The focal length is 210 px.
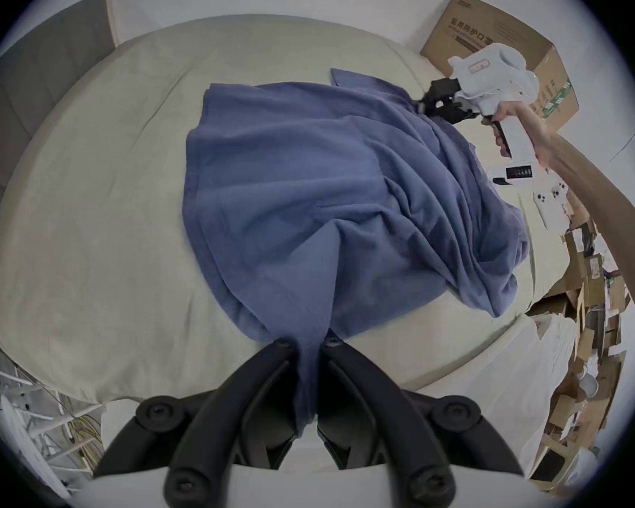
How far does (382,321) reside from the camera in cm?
16.4

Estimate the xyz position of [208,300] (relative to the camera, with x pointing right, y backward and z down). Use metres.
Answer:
(-0.080, -0.136, 0.035)

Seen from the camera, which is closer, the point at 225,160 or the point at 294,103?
the point at 225,160

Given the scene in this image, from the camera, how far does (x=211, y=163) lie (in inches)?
6.33

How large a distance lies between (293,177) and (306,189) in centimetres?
1.9

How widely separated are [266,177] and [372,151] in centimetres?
11.5

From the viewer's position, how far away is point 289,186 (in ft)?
0.527

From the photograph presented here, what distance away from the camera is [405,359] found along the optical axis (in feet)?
0.534

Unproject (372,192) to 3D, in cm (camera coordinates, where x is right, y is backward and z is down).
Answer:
(5.2, -18.2, -5.7)

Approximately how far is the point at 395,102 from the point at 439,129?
8.5cm

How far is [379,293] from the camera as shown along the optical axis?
0.550ft

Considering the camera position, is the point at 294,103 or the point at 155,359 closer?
the point at 155,359

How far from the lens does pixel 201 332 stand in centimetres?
12.7

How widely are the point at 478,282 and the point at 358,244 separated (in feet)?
0.556

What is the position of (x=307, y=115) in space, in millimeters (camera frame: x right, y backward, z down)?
(-9, -201, -159)

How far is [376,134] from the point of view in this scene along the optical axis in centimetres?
20.0

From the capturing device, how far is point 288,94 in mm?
201

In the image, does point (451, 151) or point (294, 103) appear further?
point (451, 151)

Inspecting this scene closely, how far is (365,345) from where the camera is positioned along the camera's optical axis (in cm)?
15.8

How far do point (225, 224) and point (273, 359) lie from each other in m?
0.110

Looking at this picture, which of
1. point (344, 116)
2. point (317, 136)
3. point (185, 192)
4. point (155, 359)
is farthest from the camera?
point (344, 116)

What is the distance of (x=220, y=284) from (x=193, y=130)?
0.167 m

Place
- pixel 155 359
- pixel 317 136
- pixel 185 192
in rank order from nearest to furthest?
pixel 155 359
pixel 185 192
pixel 317 136
